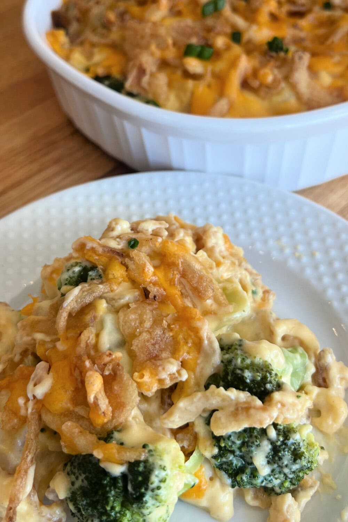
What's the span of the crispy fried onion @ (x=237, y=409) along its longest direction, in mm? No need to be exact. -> 56
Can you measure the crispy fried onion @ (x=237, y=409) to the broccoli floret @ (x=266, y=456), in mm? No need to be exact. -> 26
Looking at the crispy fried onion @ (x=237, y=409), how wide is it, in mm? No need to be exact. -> 15
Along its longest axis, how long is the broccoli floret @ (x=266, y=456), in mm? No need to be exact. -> 41
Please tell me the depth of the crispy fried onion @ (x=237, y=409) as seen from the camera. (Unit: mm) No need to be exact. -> 280
